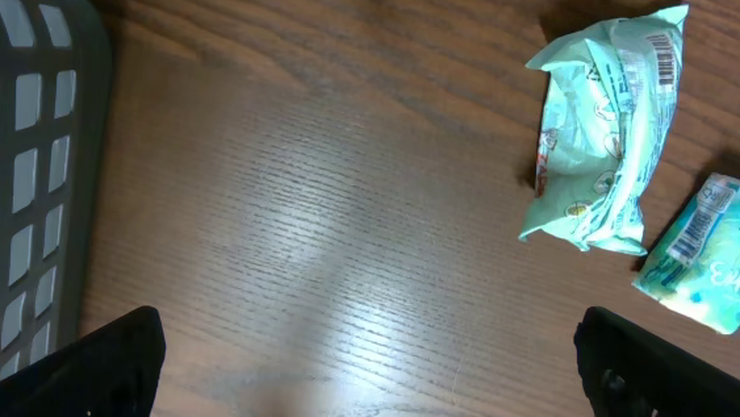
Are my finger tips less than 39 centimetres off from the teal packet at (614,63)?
yes

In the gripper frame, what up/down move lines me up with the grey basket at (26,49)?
4.7 centimetres up

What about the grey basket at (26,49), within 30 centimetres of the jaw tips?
yes

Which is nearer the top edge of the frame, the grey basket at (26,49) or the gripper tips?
the grey basket at (26,49)

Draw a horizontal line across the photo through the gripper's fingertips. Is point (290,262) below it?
no

